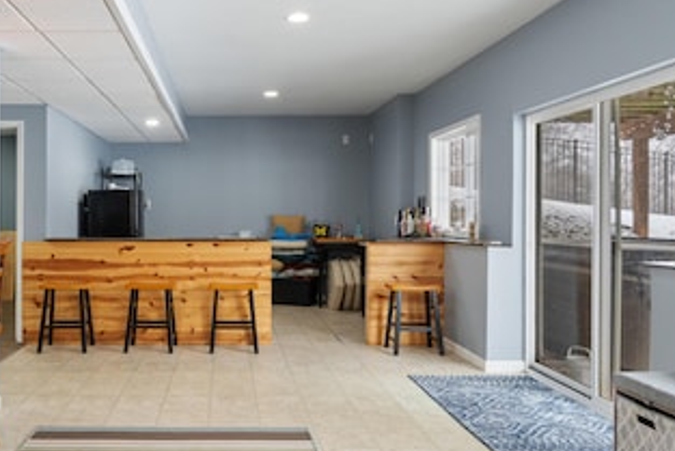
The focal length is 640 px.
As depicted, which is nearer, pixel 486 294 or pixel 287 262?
pixel 486 294

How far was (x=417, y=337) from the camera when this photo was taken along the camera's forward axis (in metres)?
6.36

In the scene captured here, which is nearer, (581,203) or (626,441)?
(626,441)

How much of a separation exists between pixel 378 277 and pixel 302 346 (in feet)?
3.14

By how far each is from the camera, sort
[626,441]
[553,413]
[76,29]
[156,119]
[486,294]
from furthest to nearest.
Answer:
[156,119]
[486,294]
[553,413]
[76,29]
[626,441]

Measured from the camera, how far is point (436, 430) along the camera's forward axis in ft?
12.4

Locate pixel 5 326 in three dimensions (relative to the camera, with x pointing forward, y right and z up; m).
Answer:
(6.40, -3.58, -1.10)

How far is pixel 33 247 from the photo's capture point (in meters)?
5.54

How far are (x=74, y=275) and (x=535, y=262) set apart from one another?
3.94 meters

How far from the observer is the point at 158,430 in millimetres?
3463

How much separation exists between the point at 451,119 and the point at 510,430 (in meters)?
3.57

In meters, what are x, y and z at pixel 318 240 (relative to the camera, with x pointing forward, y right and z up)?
(8.74, -0.31, -0.20)

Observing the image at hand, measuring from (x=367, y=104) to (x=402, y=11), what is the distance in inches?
153

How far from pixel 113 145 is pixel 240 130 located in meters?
1.93

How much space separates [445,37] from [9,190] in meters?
6.00

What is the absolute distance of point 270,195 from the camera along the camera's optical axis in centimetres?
932

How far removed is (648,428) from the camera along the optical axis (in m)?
2.80

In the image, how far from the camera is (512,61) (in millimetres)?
5352

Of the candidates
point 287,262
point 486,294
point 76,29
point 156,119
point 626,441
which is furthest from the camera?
point 287,262

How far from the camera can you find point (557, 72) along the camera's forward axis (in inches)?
184

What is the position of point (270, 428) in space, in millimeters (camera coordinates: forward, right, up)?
(3611, -395, -1143)

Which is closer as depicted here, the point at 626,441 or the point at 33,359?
the point at 626,441

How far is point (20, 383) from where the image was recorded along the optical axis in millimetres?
4299
